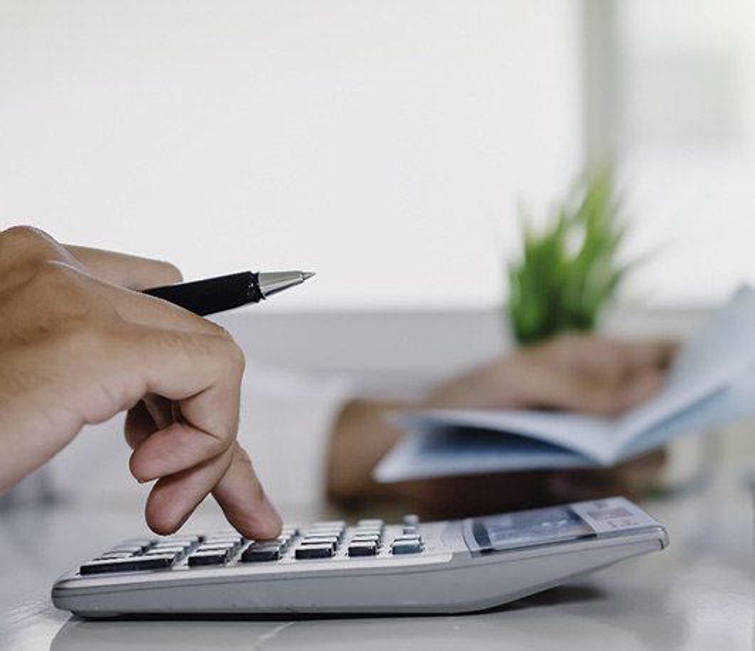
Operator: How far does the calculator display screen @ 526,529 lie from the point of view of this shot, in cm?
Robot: That's 60.1 cm.
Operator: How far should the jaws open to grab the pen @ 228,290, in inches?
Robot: That'd be about 0.4 in.
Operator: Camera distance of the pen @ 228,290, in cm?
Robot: I'd say 58.3 cm.
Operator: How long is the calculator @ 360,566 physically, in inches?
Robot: 6.9 in end to end.
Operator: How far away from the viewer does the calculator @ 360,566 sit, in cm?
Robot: The calculator @ 360,566 sits about 55.8 cm away.
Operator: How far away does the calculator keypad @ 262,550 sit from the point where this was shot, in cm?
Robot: Maybe 57.9 cm.
